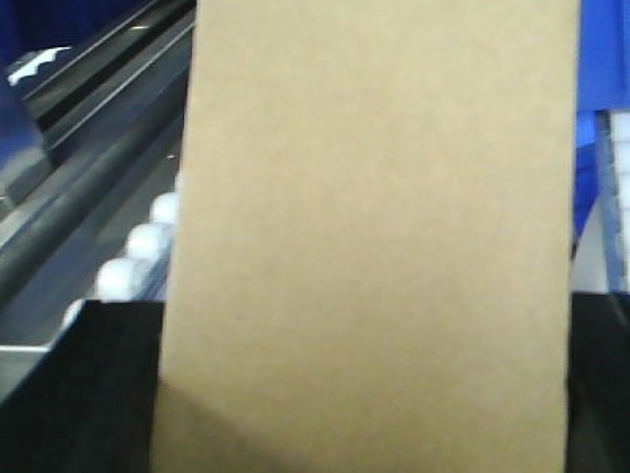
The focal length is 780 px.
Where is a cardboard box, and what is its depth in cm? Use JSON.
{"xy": [378, 145], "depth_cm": 8.6}
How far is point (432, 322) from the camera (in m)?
0.087
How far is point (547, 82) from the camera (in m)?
0.089
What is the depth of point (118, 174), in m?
0.611
